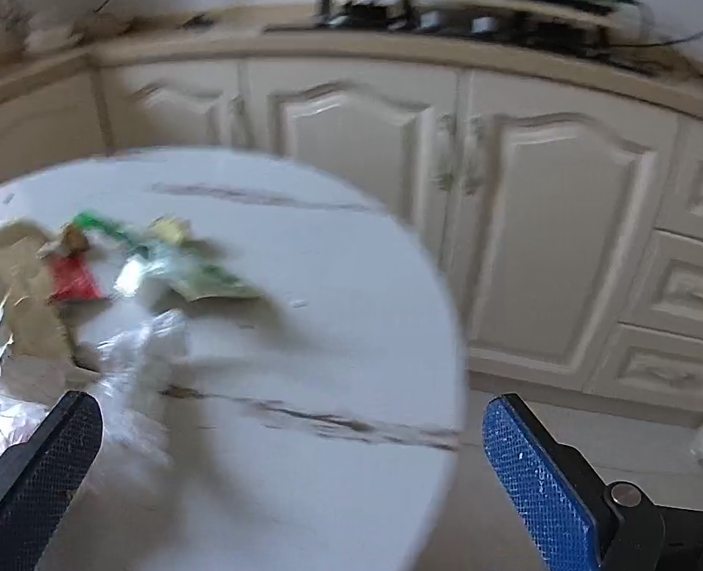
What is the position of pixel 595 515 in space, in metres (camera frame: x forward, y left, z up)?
(0.070, -0.048, -0.043)

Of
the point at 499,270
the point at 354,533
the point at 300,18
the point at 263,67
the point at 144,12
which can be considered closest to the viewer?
the point at 354,533

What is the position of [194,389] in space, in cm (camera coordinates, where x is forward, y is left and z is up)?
(21.3, 7.7, -5.2)

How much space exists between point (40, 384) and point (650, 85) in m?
0.853

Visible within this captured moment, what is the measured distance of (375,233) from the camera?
0.334 meters

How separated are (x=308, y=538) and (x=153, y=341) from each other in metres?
0.125

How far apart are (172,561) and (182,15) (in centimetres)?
156.9

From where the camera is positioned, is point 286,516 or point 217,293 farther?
point 217,293

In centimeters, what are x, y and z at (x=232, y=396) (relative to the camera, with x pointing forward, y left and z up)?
(21.1, 5.7, -5.4)

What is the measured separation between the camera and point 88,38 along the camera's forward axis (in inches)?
46.01

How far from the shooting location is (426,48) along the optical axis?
0.672 metres

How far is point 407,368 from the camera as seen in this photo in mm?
228

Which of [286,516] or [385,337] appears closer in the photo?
[286,516]

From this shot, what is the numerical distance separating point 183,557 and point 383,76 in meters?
0.752

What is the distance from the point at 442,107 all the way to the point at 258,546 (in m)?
0.730

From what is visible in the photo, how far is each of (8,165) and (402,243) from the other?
82.4 centimetres

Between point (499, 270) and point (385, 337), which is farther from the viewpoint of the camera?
point (499, 270)

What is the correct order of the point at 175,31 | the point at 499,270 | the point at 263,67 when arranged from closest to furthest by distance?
the point at 263,67
the point at 499,270
the point at 175,31

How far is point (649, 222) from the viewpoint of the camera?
723mm

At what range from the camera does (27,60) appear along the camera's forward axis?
932 millimetres

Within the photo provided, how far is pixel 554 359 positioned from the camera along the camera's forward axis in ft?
3.219

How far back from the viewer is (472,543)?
80.1 cm

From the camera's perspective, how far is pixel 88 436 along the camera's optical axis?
99 millimetres
